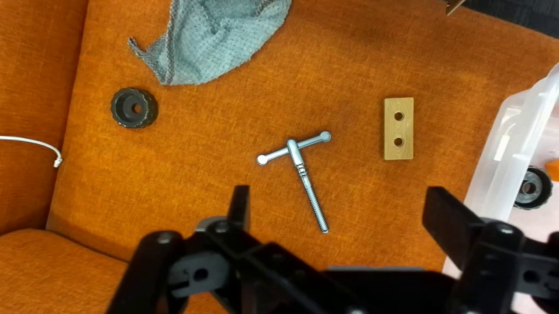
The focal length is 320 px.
Hey, how wide's the wooden block?
Answer:
Around 4.1 centimeters, I'd say.
Hey, how wide's the dark round knob?
Answer:
Around 6.6 centimeters, I'd say.
How far does the dark round knob lie from the point of view of this shot?
Answer:
About 49.9 centimeters from the camera.
Longest side of the wooden block — how long?
Answer:
Around 8.8 centimeters long.
Let me know the depth of the armrest.
Answer:
It's about 47.3 centimeters away.
